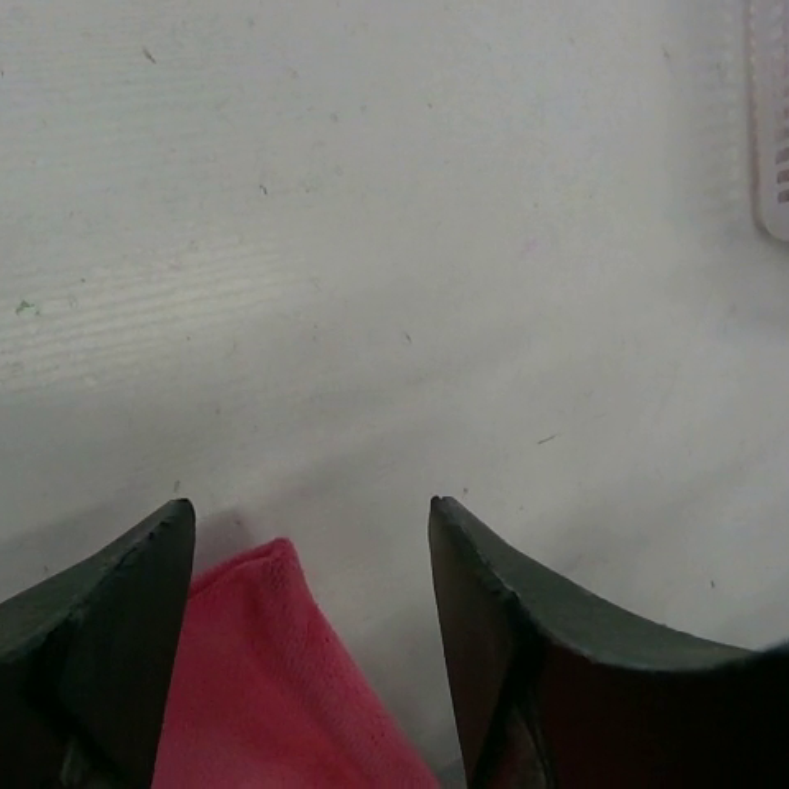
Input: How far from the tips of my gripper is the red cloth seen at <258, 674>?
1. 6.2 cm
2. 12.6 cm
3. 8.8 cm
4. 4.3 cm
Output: 3. 8.8 cm
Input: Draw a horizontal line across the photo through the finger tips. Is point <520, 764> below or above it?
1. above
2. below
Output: 2. below
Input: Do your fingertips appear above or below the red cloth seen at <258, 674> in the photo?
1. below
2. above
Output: 2. above
